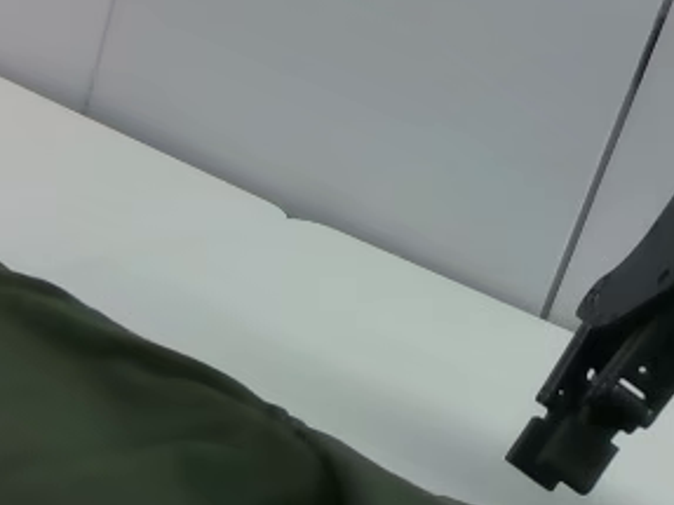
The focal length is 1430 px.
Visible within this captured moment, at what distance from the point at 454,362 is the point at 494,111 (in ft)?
0.66

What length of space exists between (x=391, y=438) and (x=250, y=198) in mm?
339

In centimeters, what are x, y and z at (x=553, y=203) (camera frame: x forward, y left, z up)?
(89.6, -13.3, 3.0)

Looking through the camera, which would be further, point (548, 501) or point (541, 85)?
point (541, 85)

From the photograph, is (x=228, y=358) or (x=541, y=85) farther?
(x=541, y=85)

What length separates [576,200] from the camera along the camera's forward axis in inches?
35.04

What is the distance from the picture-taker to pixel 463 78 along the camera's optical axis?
0.91 m

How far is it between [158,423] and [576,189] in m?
0.40

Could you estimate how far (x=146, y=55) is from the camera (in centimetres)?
100.1

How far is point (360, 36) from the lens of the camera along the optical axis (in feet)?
3.06

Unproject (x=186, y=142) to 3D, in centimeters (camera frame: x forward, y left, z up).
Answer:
(99.7, 10.5, 7.7)

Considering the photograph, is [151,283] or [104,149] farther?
[104,149]

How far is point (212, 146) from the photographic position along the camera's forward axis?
3.245 feet

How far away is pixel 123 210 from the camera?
846 millimetres

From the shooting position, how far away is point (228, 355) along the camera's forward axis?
2.241 ft

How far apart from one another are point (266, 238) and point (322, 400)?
0.23m

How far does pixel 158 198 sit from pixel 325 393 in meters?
0.26

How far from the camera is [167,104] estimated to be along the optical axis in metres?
1.00

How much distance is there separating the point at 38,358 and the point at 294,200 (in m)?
0.38

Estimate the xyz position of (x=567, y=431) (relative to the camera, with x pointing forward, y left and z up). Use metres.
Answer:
(0.553, -0.088, -0.069)

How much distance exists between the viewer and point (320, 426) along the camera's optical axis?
63.7 centimetres
